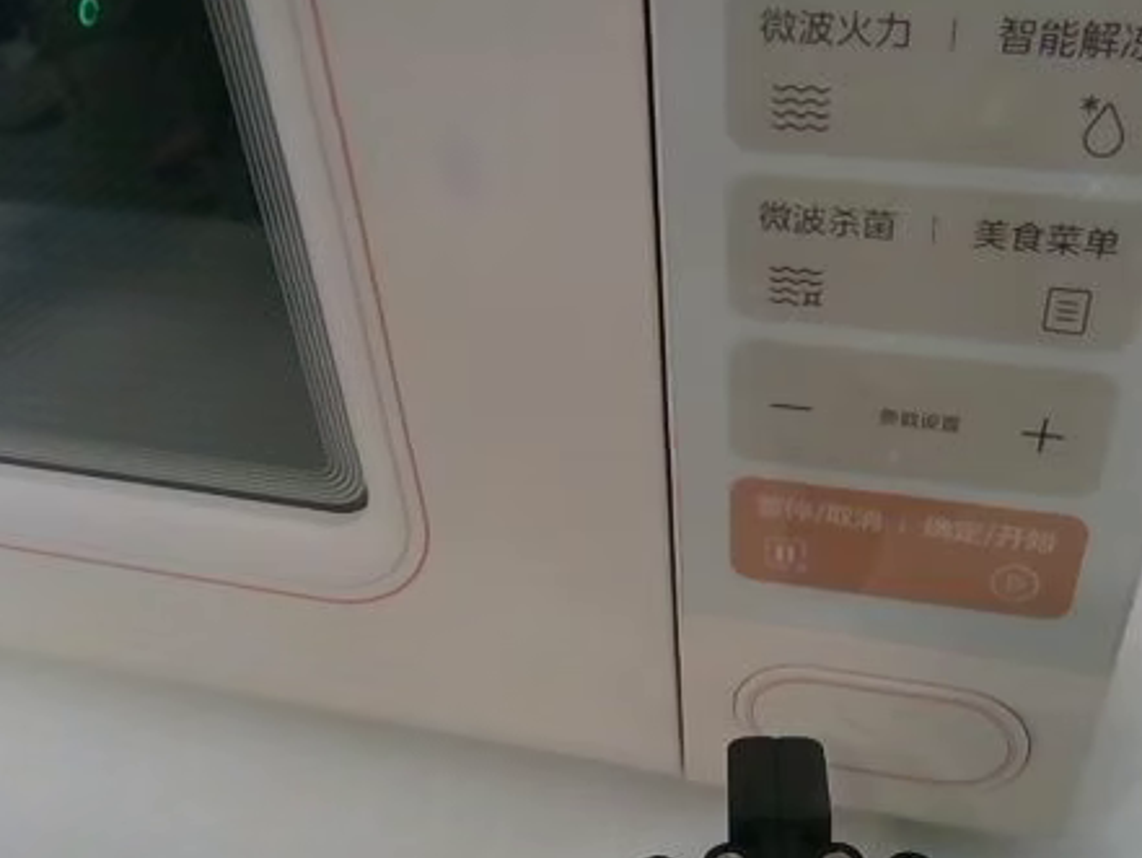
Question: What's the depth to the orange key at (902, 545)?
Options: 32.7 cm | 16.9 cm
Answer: 16.9 cm

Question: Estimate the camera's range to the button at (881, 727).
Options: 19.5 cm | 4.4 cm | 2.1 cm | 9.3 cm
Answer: 19.5 cm

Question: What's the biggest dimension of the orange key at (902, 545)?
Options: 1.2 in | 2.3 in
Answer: 2.3 in

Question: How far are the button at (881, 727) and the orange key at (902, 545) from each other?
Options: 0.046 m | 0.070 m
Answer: 0.046 m

